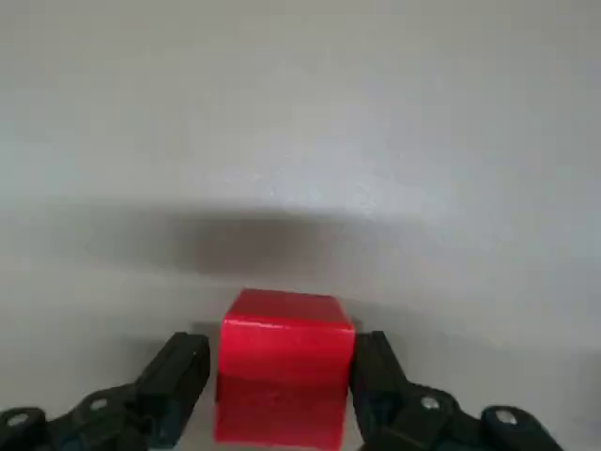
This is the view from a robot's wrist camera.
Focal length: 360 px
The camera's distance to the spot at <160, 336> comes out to 176 mm.
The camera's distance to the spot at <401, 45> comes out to 176 mm.
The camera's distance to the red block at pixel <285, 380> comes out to 131 mm.
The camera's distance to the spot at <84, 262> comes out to 174 mm.
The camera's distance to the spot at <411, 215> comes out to 179 mm.
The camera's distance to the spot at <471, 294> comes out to 182 mm.
